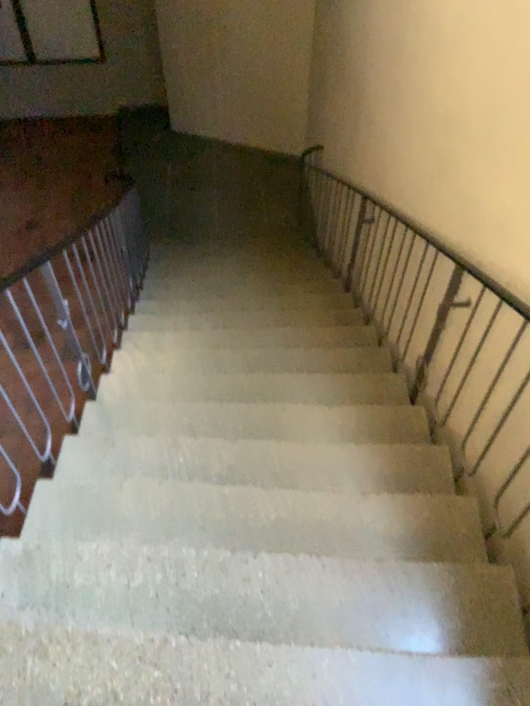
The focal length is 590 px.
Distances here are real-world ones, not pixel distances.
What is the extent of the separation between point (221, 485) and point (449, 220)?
5.15ft

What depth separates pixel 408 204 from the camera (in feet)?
10.9

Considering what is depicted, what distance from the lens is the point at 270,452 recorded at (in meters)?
2.50

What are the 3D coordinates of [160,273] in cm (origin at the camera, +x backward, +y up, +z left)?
(-495, 61, 87)

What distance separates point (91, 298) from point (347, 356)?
1491mm

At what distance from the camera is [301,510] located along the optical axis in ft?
7.01

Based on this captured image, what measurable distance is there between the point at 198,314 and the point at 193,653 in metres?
2.79

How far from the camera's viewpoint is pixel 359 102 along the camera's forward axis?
4.38 m

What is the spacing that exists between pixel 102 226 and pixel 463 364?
83.9 inches

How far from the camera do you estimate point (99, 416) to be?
2.76 m

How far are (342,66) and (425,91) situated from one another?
2.27 meters

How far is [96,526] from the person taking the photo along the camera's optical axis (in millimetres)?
2033

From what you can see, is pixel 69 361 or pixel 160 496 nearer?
pixel 160 496

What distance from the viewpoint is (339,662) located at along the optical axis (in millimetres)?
1524

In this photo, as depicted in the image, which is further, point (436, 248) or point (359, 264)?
point (359, 264)

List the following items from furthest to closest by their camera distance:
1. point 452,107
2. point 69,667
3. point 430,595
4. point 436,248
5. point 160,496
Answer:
point 436,248, point 452,107, point 160,496, point 430,595, point 69,667

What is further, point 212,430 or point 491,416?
point 212,430

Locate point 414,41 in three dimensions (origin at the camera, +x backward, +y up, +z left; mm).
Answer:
(-3076, 1583, -781)

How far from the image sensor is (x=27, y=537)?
6.35 ft

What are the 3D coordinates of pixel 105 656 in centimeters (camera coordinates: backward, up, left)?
(-152, -80, 41)

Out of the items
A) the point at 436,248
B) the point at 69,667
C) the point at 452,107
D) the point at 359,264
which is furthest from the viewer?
the point at 359,264

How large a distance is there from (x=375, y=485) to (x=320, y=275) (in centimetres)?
285

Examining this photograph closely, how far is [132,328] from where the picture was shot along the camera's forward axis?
389 centimetres
